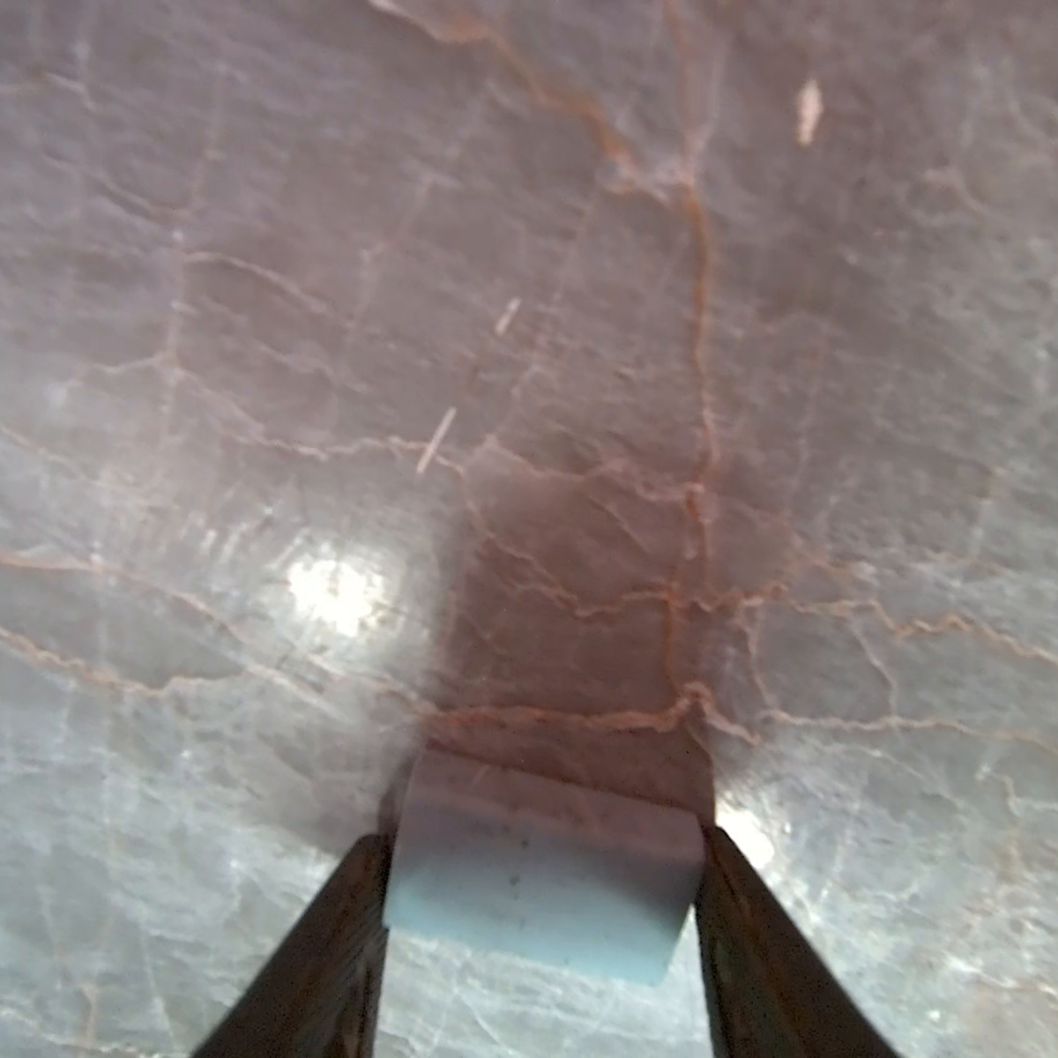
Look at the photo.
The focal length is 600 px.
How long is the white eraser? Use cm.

Maybe 4.4 centimeters.

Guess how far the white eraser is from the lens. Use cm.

Roughly 8.6 centimeters from the viewpoint.

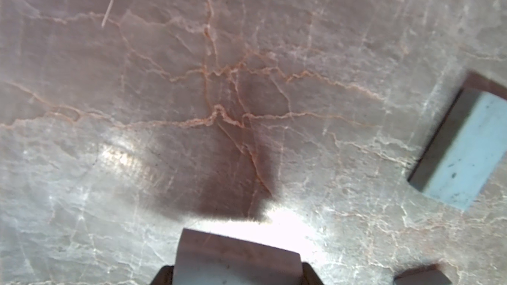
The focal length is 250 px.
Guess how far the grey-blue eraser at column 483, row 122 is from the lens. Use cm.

Roughly 9.9 centimeters from the viewpoint.

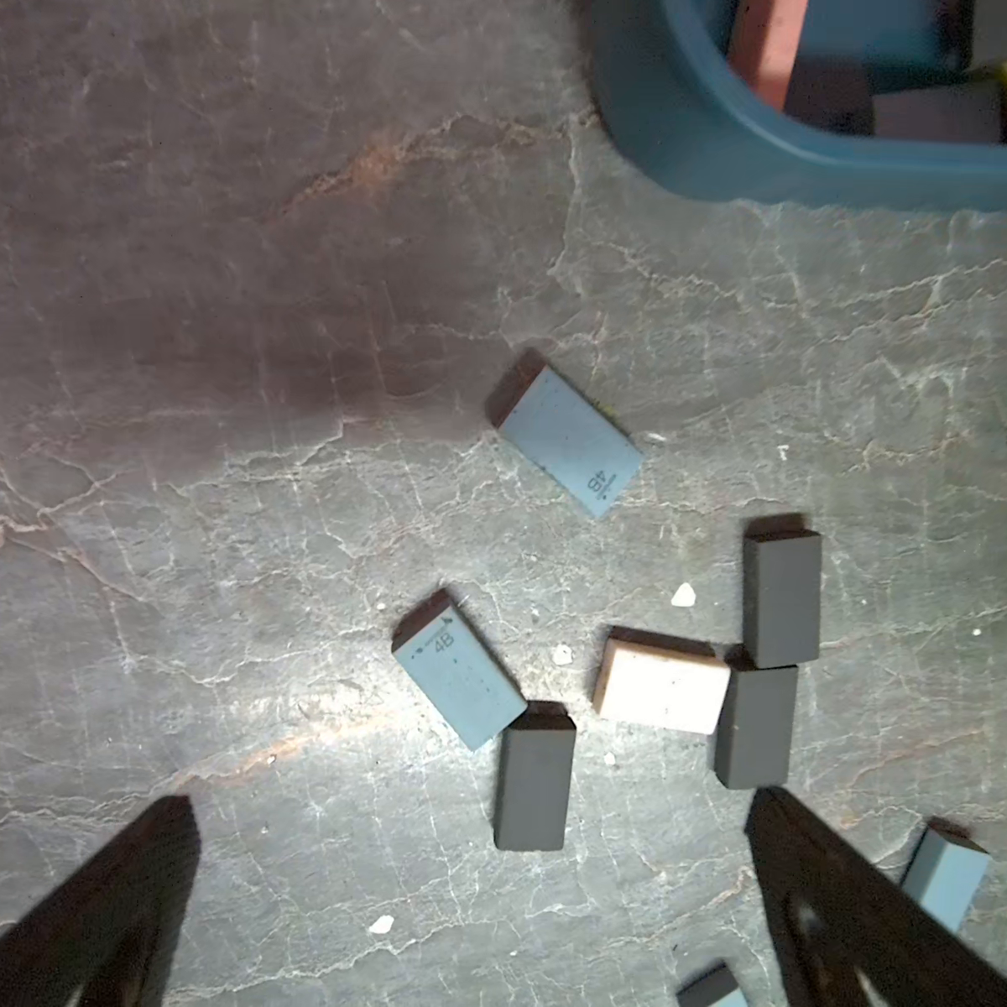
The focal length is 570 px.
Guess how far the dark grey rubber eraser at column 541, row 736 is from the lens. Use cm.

Roughly 19.6 centimeters from the viewpoint.

